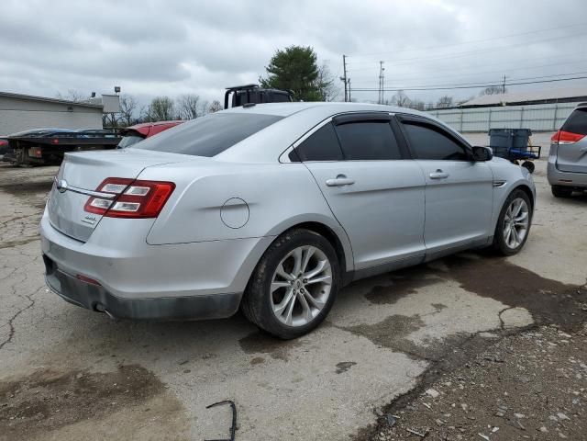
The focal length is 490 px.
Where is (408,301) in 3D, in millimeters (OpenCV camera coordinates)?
(947, 668, 3992)

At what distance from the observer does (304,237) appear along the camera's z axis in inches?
125

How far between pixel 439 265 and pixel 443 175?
122 centimetres

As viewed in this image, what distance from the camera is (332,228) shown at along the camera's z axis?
11.0 ft

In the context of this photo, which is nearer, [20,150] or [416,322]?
[416,322]

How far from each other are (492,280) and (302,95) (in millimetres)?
46441

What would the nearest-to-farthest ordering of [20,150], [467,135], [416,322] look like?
[416,322], [20,150], [467,135]

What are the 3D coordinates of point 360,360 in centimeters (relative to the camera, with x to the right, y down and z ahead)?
(42, 87, 301)

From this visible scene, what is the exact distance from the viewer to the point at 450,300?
4012 millimetres

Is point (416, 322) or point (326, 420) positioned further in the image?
point (416, 322)

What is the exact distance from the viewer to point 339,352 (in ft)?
10.2

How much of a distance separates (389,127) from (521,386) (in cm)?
219

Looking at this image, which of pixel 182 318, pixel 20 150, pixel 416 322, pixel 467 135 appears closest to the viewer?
pixel 182 318

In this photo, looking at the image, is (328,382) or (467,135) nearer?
(328,382)

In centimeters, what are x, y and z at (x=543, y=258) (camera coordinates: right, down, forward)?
(269, 41, 521)

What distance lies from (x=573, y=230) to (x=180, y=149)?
5595 mm

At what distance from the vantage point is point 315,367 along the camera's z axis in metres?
2.93

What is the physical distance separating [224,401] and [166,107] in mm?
63030

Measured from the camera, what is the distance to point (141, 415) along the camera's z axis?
2480 millimetres

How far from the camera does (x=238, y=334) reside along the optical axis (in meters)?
3.40

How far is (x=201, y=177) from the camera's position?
2754mm

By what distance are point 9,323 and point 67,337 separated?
59cm

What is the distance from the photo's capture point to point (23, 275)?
4.73m
